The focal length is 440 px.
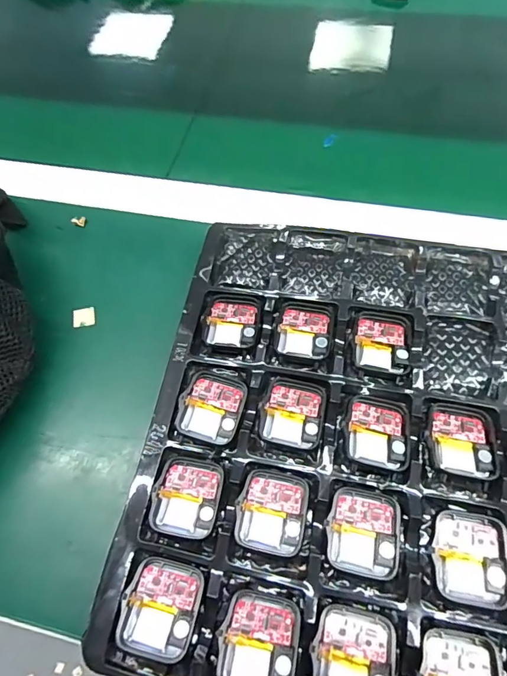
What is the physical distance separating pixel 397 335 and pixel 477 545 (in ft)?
0.411

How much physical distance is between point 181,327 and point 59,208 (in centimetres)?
18.2

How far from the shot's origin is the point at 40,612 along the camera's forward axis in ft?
0.856

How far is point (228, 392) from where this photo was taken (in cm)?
27.3

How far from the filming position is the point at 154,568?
0.232m

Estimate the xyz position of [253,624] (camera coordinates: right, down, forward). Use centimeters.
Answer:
(0.0, 14.4, 21.8)

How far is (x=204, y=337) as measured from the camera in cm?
29.2

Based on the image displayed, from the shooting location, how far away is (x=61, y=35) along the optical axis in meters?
1.551

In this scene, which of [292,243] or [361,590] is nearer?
[361,590]

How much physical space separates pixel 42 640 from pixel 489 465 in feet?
3.065

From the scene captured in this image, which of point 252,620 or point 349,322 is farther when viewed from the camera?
point 349,322

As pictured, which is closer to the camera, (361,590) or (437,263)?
(361,590)

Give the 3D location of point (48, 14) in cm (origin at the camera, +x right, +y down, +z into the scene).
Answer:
(-67.6, -106.4, 143.5)

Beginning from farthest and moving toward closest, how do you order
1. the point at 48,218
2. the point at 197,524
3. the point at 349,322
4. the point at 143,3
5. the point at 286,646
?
the point at 143,3, the point at 48,218, the point at 349,322, the point at 197,524, the point at 286,646

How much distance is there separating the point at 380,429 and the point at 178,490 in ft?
0.404

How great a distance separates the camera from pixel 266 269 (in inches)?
12.50

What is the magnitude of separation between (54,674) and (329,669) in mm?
848

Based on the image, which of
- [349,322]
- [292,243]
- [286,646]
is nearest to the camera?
[286,646]

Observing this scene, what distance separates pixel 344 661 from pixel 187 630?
78 mm

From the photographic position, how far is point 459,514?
232 millimetres

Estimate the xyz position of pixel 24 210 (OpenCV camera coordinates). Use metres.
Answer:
(-0.196, -0.109, 0.373)

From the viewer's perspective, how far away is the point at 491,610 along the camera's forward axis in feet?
0.706

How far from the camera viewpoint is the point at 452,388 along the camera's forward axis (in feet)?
0.887
